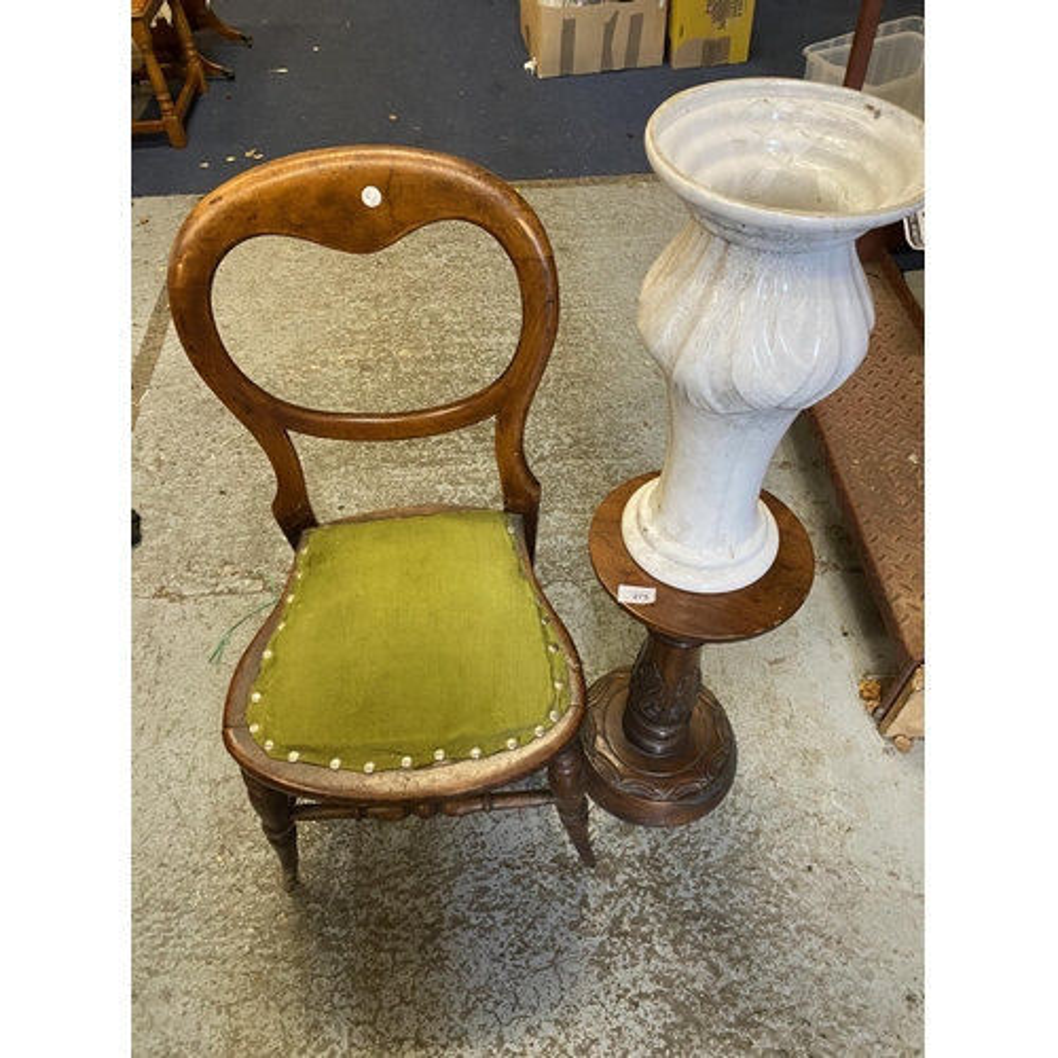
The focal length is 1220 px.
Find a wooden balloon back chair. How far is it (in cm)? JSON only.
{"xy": [411, 585], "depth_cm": 143.7}
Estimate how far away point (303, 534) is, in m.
1.539
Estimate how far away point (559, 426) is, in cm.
228.4
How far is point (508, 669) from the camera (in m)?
1.361
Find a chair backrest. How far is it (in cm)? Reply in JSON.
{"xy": [367, 227], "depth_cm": 130.7}
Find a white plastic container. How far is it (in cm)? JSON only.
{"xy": [883, 62], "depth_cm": 293.2}
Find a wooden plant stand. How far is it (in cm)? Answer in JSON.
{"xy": [663, 686], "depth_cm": 155.7}
